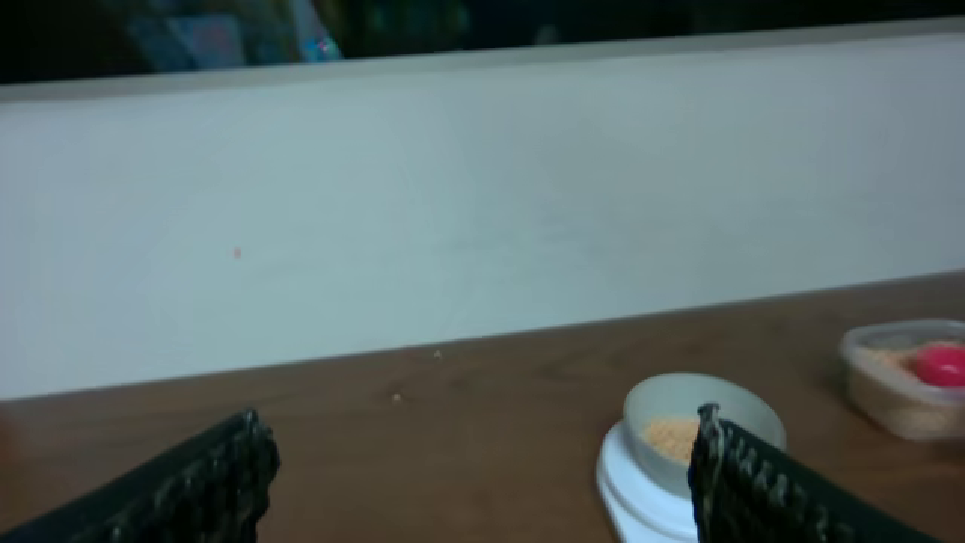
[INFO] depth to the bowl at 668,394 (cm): 45
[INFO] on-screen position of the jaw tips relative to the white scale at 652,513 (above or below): above
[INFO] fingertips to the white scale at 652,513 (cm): right: 13, then down: 26, then forward: 18
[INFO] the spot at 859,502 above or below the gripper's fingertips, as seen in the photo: below
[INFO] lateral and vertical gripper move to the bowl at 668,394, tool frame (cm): right: 17, then down: 23
